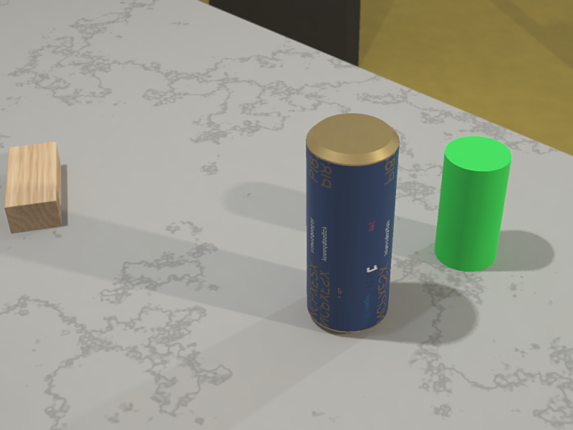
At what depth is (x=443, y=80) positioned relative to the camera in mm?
2529

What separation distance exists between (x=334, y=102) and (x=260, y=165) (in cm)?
12.3

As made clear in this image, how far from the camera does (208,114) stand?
785mm

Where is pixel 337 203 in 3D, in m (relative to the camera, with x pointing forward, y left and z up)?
(0.495, -0.029, 0.006)

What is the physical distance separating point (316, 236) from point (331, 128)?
0.215 feet

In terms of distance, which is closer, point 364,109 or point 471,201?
point 471,201

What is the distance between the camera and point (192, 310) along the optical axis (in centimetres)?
57.7

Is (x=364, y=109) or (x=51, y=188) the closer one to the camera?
(x=51, y=188)

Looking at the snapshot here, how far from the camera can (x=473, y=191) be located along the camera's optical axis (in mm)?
564

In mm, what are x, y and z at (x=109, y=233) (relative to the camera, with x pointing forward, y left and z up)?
(646, 130, -13)

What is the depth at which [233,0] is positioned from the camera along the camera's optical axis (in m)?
2.79

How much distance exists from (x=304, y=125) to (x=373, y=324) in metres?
0.26

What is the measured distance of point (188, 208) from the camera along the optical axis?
67.0 centimetres

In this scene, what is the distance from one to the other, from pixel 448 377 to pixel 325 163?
15.3 cm

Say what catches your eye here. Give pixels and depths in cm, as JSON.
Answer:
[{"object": "cylinder", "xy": [471, 202], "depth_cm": 57.0}]

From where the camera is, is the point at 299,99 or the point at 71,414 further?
the point at 299,99

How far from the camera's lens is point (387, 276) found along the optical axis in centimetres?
54.1

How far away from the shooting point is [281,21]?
2.66 m
